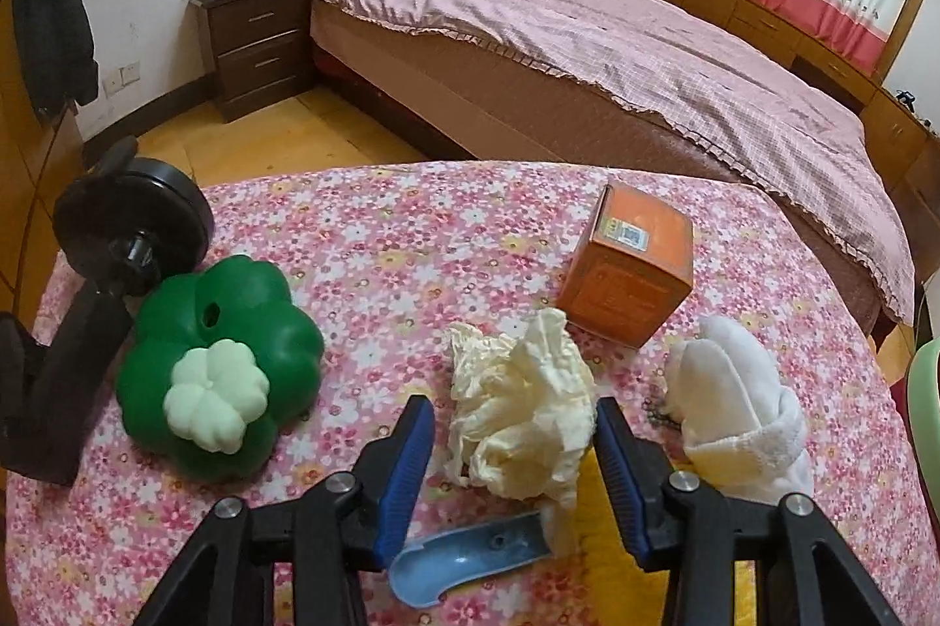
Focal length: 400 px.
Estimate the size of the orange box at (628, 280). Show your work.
Physical size ≈ 6.4 cm
Opposite edges: (604, 336), (663, 202)
Size in the image = √((663 − 604)² + (336 − 202)²) = 146 px
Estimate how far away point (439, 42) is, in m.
0.807
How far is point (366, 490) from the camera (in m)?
0.074
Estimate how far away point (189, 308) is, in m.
0.118
